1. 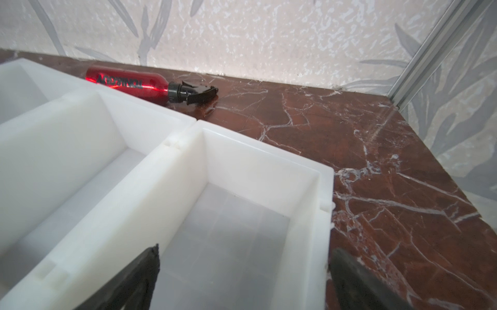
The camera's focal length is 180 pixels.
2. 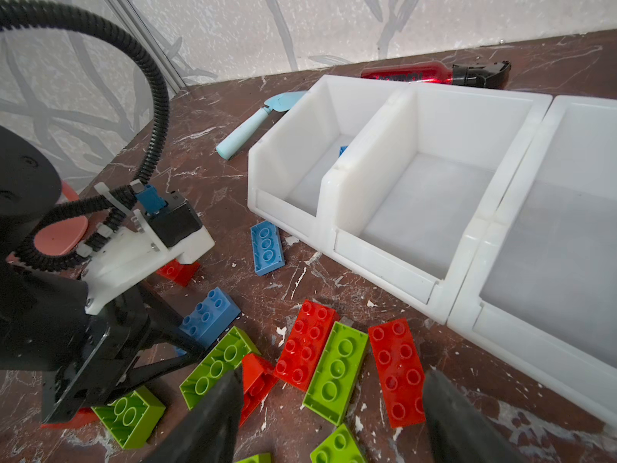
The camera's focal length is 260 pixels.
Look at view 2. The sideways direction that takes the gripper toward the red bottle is right.
